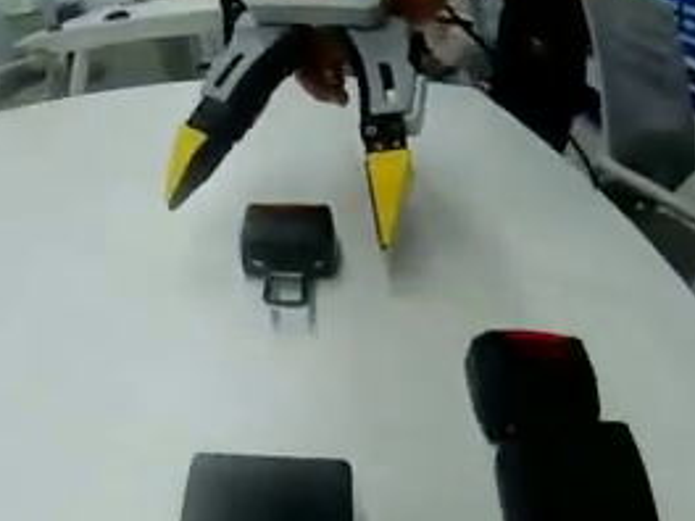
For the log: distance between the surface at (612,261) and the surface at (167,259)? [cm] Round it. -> 29 cm
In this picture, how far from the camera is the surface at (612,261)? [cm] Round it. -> 36 cm
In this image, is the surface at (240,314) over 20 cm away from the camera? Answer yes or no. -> Yes
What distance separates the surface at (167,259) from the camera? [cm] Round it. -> 31 cm
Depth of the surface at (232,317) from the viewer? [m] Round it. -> 0.27 m
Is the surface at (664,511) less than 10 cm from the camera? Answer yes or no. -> No
